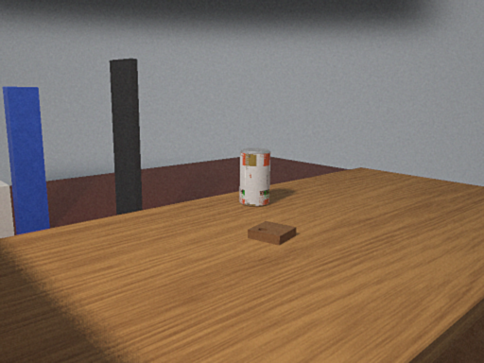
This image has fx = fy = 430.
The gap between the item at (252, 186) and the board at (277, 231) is 15 cm.
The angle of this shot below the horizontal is 12°.
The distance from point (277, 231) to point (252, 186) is 21 cm.
